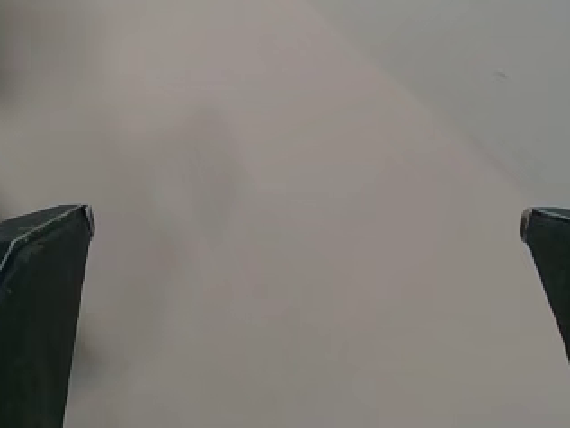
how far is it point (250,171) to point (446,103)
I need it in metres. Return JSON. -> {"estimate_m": 0.122}
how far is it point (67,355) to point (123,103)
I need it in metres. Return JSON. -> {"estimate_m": 0.209}
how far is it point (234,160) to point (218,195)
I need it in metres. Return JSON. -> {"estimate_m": 0.020}
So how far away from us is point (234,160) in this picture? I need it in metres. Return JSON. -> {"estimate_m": 0.292}
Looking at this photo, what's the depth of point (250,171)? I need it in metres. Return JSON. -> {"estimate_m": 0.291}
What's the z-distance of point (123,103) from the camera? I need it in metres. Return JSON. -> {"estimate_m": 0.289}
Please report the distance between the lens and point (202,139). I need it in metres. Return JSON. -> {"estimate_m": 0.292}
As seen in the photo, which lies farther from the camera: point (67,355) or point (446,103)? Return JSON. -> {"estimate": "point (446,103)"}
